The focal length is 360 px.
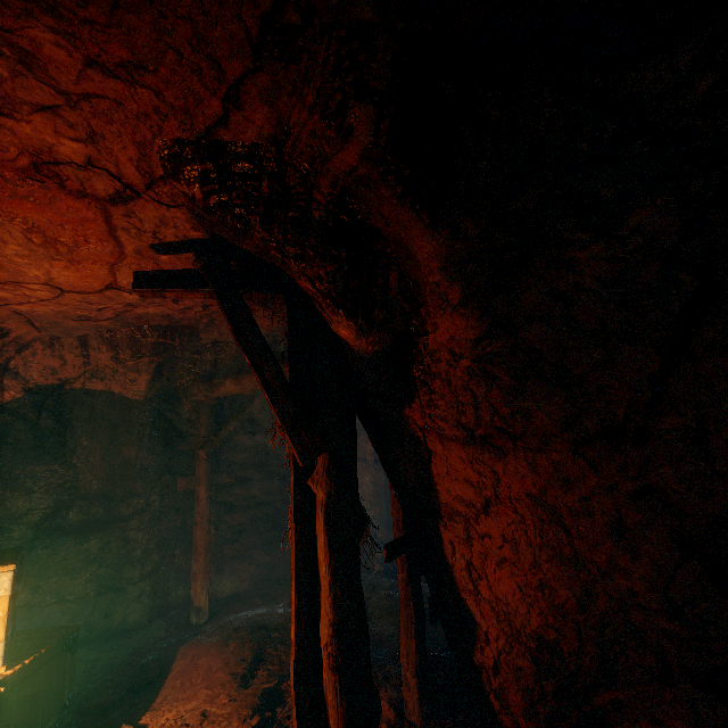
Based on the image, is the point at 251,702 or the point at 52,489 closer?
the point at 251,702

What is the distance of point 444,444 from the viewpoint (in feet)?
8.45

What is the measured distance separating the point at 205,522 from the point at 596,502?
250 inches

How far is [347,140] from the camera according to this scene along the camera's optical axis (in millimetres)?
1854

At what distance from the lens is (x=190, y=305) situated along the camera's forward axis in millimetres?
4598

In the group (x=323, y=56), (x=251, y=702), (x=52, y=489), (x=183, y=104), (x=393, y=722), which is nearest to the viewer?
(x=323, y=56)

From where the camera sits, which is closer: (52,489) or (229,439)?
(52,489)

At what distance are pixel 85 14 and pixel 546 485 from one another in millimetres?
3154

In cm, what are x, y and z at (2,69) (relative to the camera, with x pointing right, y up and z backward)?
(-171, 139, -173)

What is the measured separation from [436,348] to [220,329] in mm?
3897

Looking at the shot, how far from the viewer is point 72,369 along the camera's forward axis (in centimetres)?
548

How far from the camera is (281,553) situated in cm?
783

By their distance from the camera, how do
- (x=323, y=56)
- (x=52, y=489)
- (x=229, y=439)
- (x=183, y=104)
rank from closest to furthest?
(x=323, y=56)
(x=183, y=104)
(x=52, y=489)
(x=229, y=439)

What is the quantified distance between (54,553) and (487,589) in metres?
6.19

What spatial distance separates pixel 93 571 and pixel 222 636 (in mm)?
2314

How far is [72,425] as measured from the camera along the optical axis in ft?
18.0

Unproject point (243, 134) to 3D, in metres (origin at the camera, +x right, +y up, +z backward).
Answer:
(-0.69, 1.32, -2.10)

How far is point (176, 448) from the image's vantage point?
645 centimetres

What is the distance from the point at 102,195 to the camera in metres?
2.54

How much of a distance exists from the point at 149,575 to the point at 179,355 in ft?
12.4

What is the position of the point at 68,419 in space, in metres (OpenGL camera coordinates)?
(-4.43, -0.83, -5.46)

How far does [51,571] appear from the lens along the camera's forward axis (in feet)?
17.1

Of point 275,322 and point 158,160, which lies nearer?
point 158,160
